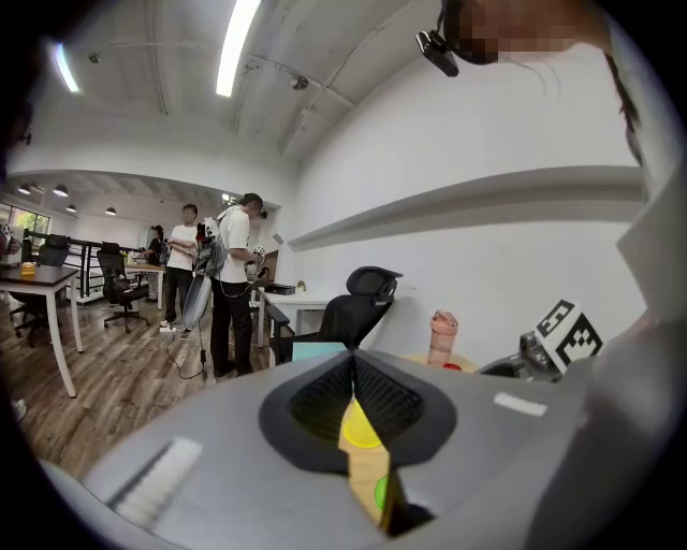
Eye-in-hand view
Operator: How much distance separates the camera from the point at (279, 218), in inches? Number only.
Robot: 104.3
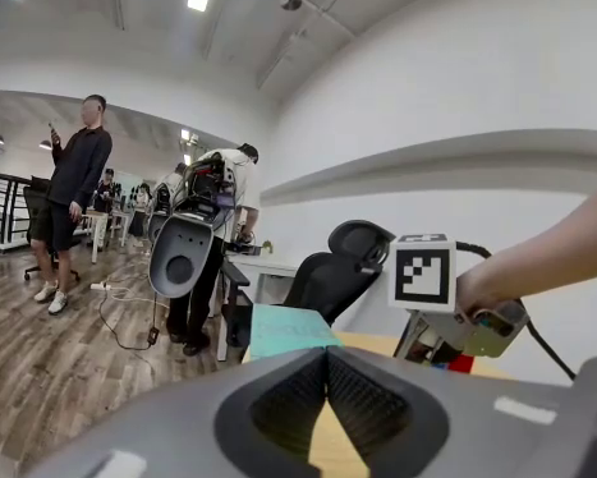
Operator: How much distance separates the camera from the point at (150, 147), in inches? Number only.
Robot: 153.3
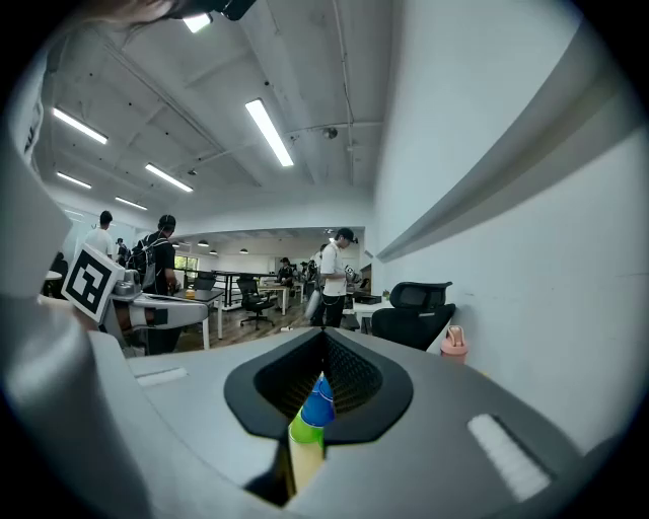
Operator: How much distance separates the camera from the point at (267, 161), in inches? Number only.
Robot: 112.9
